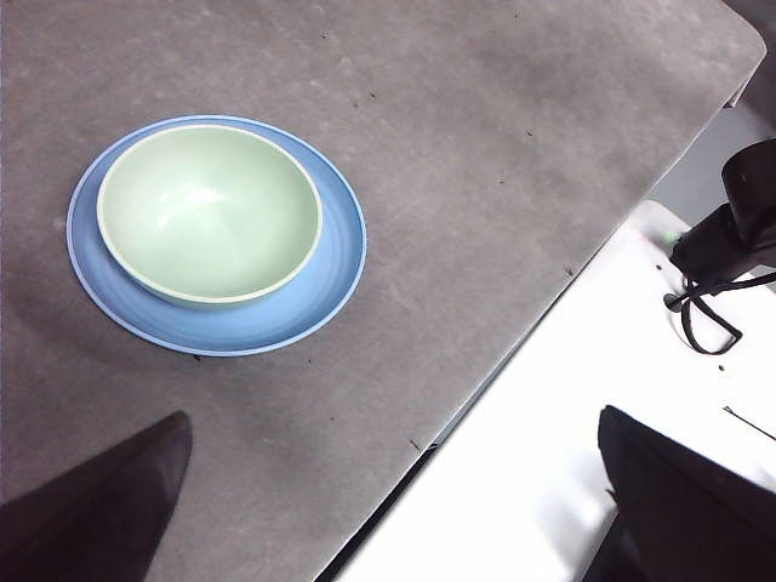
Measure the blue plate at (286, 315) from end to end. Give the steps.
True span ≈ 20.2 cm
Endpoints: (67, 235), (365, 235)
Span in the image = 365 - 67 = 298 px
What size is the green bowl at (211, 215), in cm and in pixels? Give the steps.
True span ≈ 14.4 cm
Endpoints: (97, 215), (321, 215)
Span in the image = 321 - 97 = 224 px
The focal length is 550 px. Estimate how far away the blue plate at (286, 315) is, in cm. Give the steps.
Depth = focal length * true span / span in the image = 550 * 20.2 / 298 = 37.3 cm
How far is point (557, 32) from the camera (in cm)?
66.1
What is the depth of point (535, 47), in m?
0.63
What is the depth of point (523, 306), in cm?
46.1
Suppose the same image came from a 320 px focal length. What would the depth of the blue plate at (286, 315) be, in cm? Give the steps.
Depth = focal length * true span / span in the image = 320 * 20.2 / 298 = 21.7 cm
